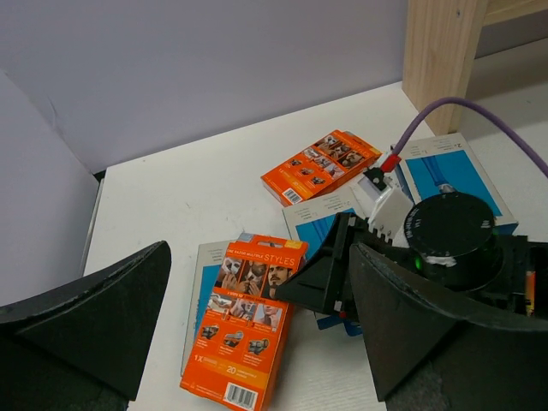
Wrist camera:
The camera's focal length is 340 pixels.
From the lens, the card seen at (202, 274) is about nineteen inches away.
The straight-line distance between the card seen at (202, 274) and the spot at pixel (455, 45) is nineteen inches.
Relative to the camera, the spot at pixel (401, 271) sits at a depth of four inches.
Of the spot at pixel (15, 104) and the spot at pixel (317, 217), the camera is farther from the spot at pixel (15, 104).
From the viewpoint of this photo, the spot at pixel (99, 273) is four inches away.
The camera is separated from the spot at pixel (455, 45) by eighteen inches.
